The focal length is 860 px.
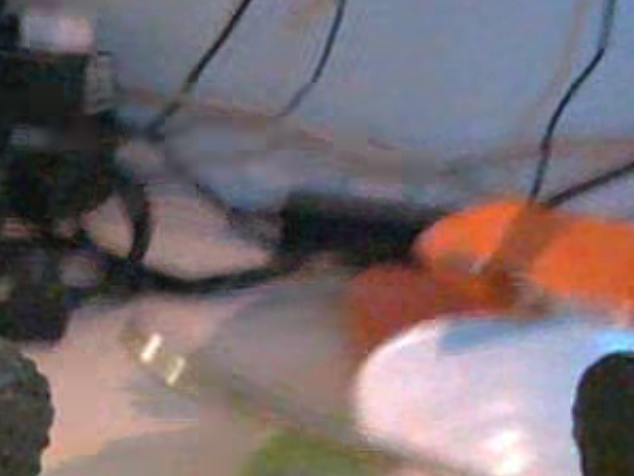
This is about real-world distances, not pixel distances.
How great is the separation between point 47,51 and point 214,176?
0.142m

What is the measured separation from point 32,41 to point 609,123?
36.1 cm

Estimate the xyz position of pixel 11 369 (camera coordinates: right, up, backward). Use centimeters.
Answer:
(-3.4, -1.4, -9.1)

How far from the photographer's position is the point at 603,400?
0.098 metres

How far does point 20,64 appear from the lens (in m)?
0.530

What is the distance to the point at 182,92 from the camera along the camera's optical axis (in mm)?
610

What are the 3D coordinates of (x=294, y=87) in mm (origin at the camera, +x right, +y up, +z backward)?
(-16, 100, -590)

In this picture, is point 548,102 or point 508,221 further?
point 548,102

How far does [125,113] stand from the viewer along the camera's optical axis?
0.619 metres

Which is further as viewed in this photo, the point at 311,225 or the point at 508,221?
the point at 311,225

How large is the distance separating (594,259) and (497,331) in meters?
0.219

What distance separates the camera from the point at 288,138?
59.8 centimetres

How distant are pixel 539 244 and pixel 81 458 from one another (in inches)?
10.82

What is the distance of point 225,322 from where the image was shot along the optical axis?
434 millimetres

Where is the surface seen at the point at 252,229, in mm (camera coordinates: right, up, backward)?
(-43, 5, -566)

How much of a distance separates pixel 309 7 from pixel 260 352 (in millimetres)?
264

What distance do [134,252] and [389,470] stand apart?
30.4 centimetres

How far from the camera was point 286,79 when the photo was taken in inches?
23.22

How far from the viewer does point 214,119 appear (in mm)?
608

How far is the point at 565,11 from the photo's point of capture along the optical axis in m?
0.536
